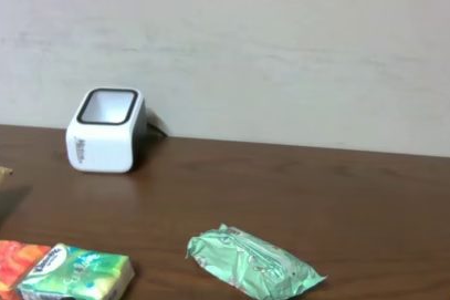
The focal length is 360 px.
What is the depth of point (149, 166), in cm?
51.8
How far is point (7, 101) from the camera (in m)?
0.593
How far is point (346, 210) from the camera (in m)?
0.439
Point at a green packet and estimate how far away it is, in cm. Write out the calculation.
Position in the image: (249, 264)
Edge pixels: (195, 237), (303, 291)
Apparent span = √((303 - 195)² + (291 - 237)²) = 121 px
Physical span ≈ 10.8 cm
Distance = focal length × physical span / apparent span = 360 × 10.8 / 121 = 32.1 cm
